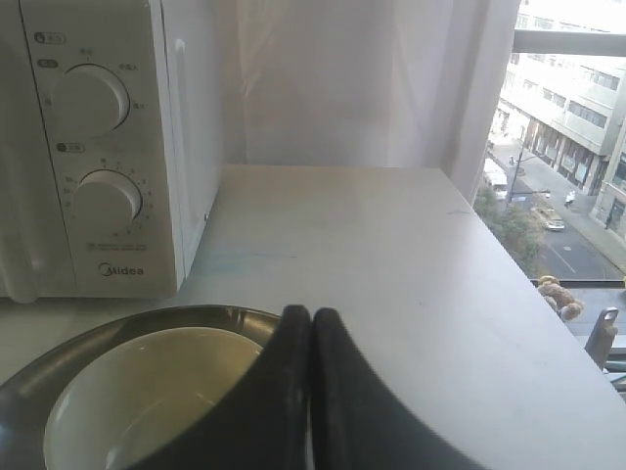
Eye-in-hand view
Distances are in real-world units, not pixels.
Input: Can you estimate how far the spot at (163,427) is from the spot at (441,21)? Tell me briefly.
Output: Best guess: 69.0 centimetres.
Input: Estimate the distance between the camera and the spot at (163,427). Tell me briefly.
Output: 31.7 centimetres from the camera.
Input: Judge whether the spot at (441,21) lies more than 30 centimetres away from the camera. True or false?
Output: true
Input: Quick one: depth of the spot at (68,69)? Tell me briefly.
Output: 33.3 centimetres or so.
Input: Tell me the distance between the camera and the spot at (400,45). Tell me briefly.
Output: About 76.8 centimetres from the camera.
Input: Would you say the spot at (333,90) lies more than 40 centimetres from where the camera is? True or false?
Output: true
